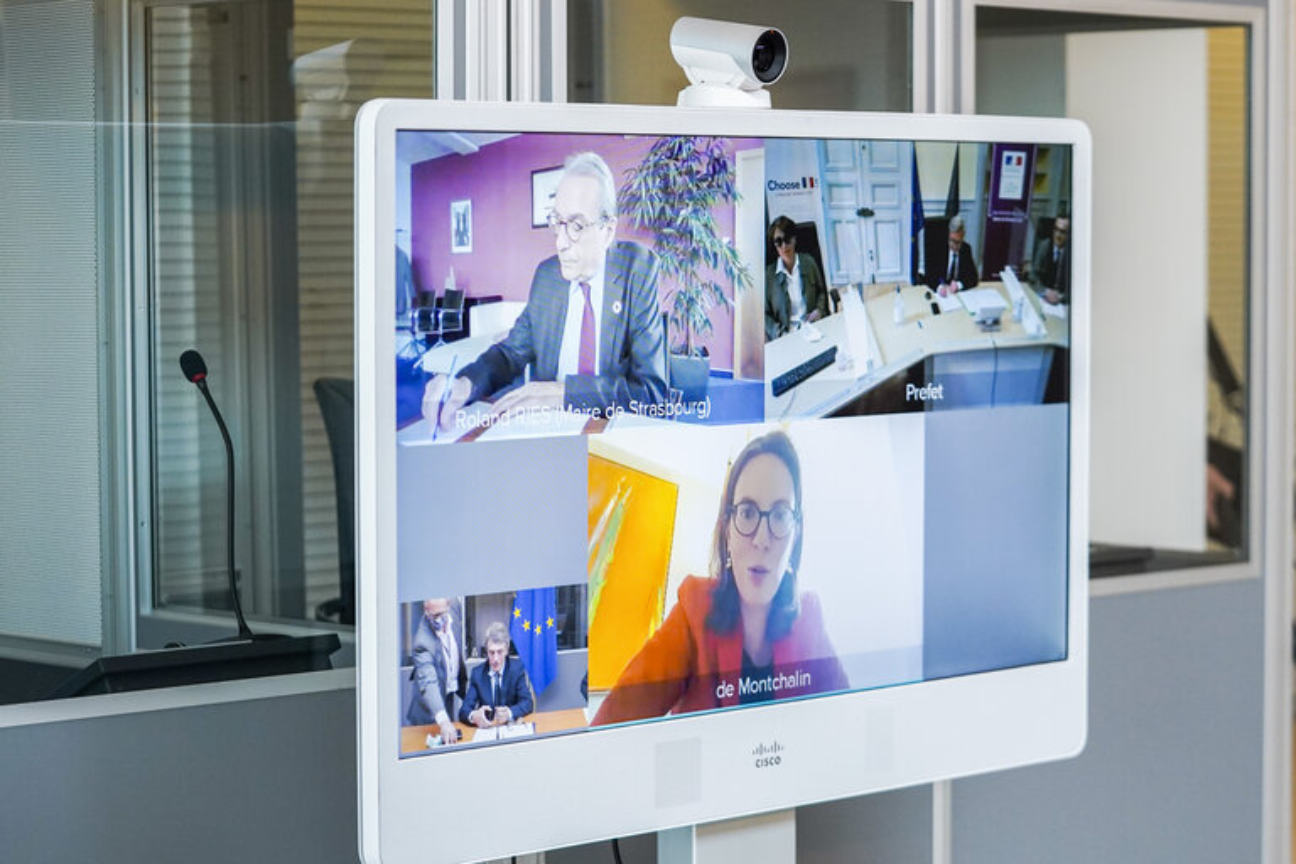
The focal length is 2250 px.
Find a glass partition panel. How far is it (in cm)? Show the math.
Location: (1153, 267)
Edges: (1117, 19), (1188, 566)
Size in the image = sqrt((1188 - 1117)**2 + (566 - 19)**2) = 552 px
Actual size ~ 95.3 cm
Depth = focal length * actual size / size in the image = 2250 * 95.3 / 552 = 388.5 cm
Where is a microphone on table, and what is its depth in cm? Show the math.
Location: (201, 382)
Edges: (191, 348), (248, 638)
Size in the image = sqrt((248 - 191)**2 + (638 - 348)**2) = 296 px
Actual size ~ 42.0 cm
Depth = focal length * actual size / size in the image = 2250 * 42.0 / 296 = 319.3 cm
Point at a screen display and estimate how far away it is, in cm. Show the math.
Location: (721, 424)
Edges: (397, 495), (1065, 343)
Size in the image = sqrt((1065 - 397)**2 + (495 - 343)**2) = 685 px
Actual size ~ 84.4 cm
Depth = focal length * actual size / size in the image = 2250 * 84.4 / 685 = 277.2 cm
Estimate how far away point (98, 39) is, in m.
3.134
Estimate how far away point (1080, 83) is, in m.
3.769
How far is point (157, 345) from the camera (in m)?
3.178
